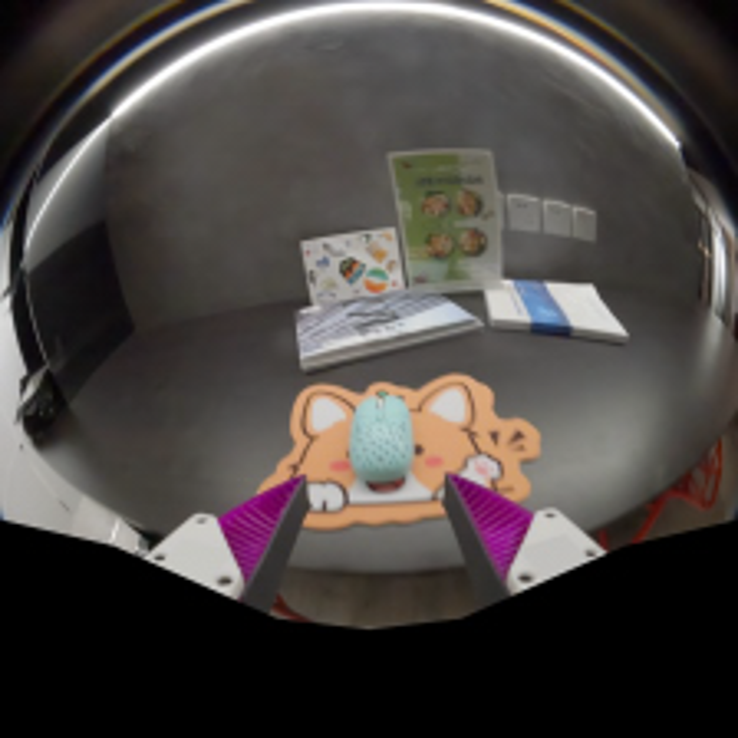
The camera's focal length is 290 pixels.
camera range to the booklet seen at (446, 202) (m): 0.48
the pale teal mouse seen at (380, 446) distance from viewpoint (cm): 24
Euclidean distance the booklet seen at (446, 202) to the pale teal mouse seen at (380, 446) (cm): 48
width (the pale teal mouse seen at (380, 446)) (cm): 5
